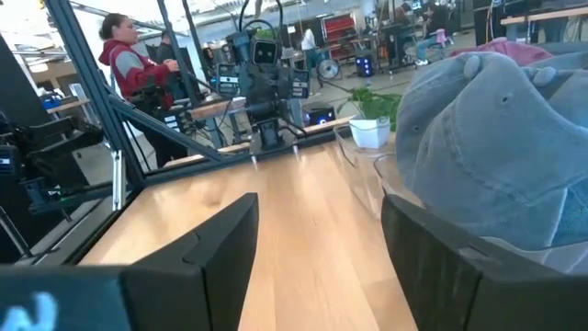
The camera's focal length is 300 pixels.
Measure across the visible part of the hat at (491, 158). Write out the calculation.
Actual size ≈ 13.0 cm
Edges: (491, 52), (491, 236)
Size in the image = 236 - 52 = 184 px
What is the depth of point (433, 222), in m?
0.08
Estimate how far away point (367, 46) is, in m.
4.21
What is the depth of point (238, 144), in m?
0.90
